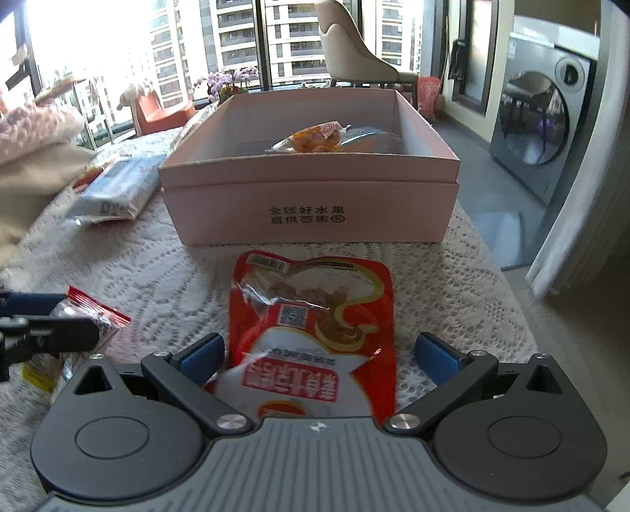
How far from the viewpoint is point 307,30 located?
165.9 cm

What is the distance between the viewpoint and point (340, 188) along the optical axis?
17.5 centimetres

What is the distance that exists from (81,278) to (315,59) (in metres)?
2.279

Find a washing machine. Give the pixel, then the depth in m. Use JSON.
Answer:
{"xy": [543, 126], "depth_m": 0.994}

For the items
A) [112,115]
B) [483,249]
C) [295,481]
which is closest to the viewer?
[295,481]

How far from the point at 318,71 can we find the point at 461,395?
2.388 m

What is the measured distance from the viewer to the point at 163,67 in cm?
171.3

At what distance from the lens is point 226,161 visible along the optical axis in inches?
6.45

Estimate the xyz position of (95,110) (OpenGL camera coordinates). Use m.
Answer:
(-1.624, 1.139, -1.443)

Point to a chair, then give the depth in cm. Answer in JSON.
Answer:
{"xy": [354, 59], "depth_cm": 127.3}

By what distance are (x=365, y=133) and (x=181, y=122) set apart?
5.496 feet

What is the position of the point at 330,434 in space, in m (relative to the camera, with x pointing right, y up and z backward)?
(0.003, -0.034, -0.053)

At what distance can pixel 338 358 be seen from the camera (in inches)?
4.74

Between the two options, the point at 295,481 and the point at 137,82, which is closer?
the point at 295,481

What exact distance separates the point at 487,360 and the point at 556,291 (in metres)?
0.986

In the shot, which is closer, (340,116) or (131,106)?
(340,116)

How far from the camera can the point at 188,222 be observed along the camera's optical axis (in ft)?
0.641

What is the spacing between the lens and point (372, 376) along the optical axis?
0.118 meters

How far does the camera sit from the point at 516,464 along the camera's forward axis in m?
0.037

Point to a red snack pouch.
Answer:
(315, 331)
